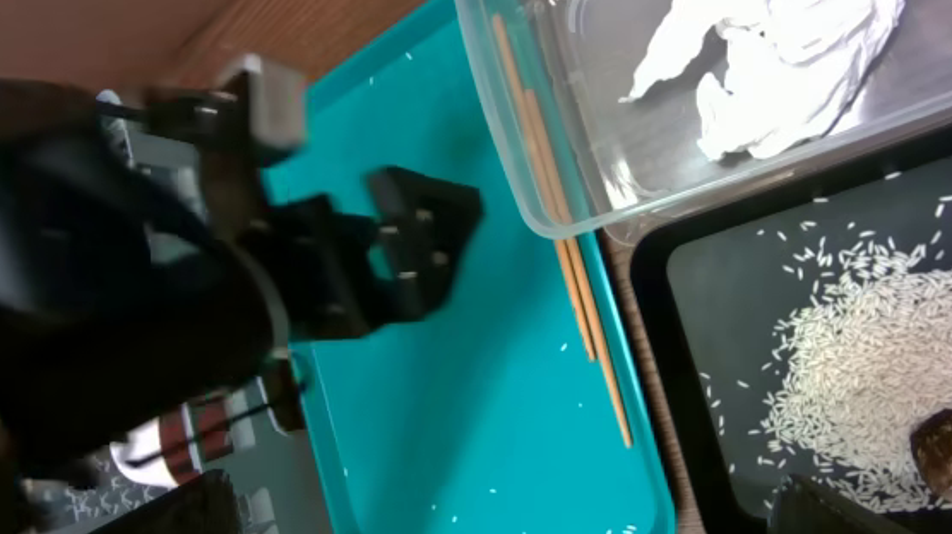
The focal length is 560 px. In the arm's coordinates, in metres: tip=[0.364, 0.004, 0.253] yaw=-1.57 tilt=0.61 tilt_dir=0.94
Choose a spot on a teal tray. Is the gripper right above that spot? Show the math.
Teal tray: at (478, 464)
Going straight down, the gripper lands at: (724, 327)
Offset right in the image ~ -0.169 m
Offset up in the image ~ -0.115 m
Image right, in the arm's axes = (cos(yaw), sin(yaw)) = (cos(-1.57), sin(-1.57)) = (0.001, -1.000)
Image up, in the arm's axes = (-sin(yaw), cos(yaw)) = (1.000, 0.001)
Move = offset right * image right + offset up * image up = -0.169 * (0.001, -1.000) + (-0.115) * (1.000, 0.001) = (-0.115, 0.169) m
New position = tip + move = (0.364, 0.004) + (-0.115, 0.169) = (0.249, 0.173) m
Length of the move = sqrt((-0.115)**2 + 0.169**2) = 0.204 m
Lined up (within 0.02 m)? 0.204 >= 0.02, so no
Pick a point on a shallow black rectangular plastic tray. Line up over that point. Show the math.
Shallow black rectangular plastic tray: at (714, 300)
Going straight down, the gripper lands at: (724, 327)
Offset right in the image ~ -0.006 m
Offset up in the image ~ 0.015 m
Image right, in the arm's axes = (cos(yaw), sin(yaw)) = (cos(-1.57), sin(-1.57)) = (0.001, -1.000)
Image up, in the arm's axes = (-sin(yaw), cos(yaw)) = (1.000, 0.001)
Move = offset right * image right + offset up * image up = -0.006 * (0.001, -1.000) + 0.015 * (1.000, 0.001) = (0.015, 0.006) m
New position = tip + move = (0.364, 0.004) + (0.015, 0.006) = (0.379, 0.010) m
Length of the move = sqrt(0.015**2 + 0.006**2) = 0.016 m
Already lined up (within 0.02 m)? 0.016 < 0.02, so yes
